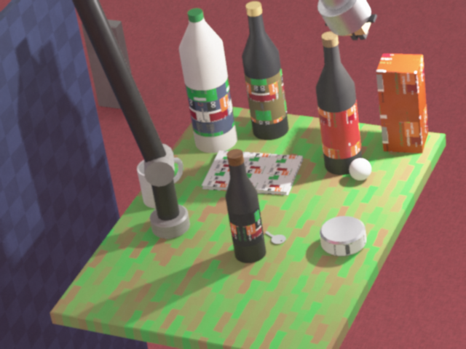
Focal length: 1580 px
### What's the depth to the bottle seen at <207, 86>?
3.17 m

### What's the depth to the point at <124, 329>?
2.86 m

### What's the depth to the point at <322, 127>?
3.10 m

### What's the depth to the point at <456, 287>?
4.09 m

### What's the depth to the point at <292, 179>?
3.14 m

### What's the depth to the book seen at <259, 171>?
3.18 m

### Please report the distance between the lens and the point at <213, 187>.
3.16 m

